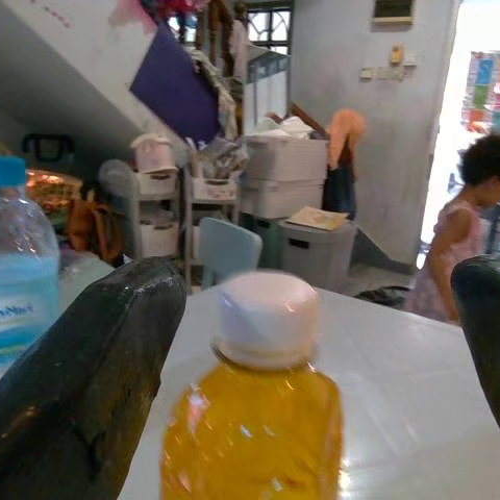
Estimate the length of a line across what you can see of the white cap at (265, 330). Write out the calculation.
Real span: about 2.6 cm
Opposite edges: (265, 271), (265, 369)
Apparent span = 369 - 271 = 98 px
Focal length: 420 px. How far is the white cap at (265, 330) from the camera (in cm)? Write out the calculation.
Distance from the camera = focal length * real span / apparent span = 420 * 2.6 / 98 = 11.1 cm
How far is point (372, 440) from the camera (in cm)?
35.6
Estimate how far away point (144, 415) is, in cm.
7.8
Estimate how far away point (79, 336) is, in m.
0.062
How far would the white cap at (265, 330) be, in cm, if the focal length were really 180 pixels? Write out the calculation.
Distance from the camera = focal length * real span / apparent span = 180 * 2.6 / 98 = 4.8 cm
